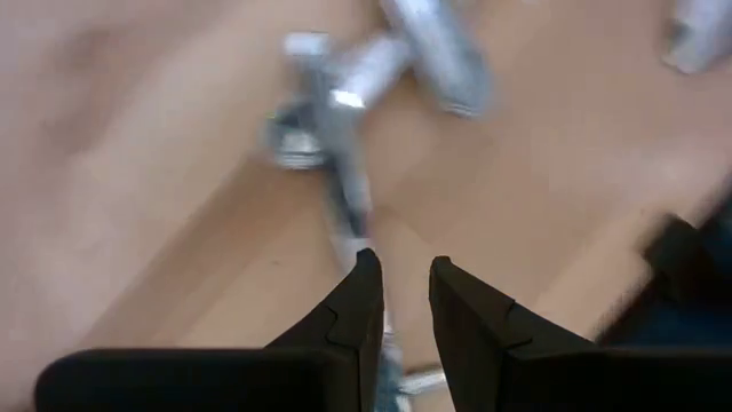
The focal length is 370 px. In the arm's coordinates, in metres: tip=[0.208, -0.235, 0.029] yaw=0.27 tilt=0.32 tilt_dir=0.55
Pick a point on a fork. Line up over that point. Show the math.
Fork: at (343, 183)
Where the gripper would land: (369, 238)
Error right in the picture ≈ -0.009 m
Error up in the picture ≈ 0.022 m
Picture right, in the arm's axes = (cos(yaw), sin(yaw)) = (cos(0.27), sin(0.27)) = (0.964, 0.267)
Picture up, in the arm's axes = (-sin(yaw), cos(yaw)) = (-0.267, 0.964)
Move = error right × picture right + error up × picture up = -0.009 × (0.964, 0.267) + 0.022 × (-0.267, 0.964) = (-0.015, 0.019) m
Target = tip + move = (0.208, -0.235) + (-0.015, 0.019) = (0.193, -0.216) m
Distance to move = √((-0.015)² + 0.019²) = 0.024 m
Lined up to begin with (within 0.02 m)? 0.024 ≥ 0.02, so no
